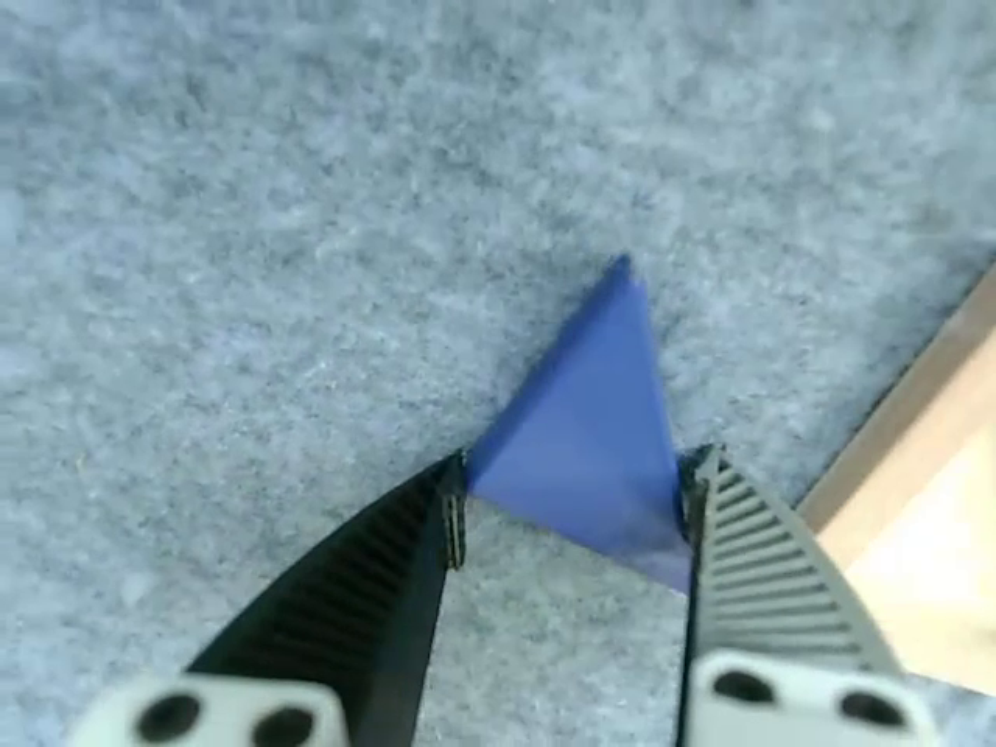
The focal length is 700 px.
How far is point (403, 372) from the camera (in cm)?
11.3
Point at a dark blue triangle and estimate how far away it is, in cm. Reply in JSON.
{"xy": [579, 459], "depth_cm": 11.0}
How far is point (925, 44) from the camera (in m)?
0.08
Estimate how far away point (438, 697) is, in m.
0.16
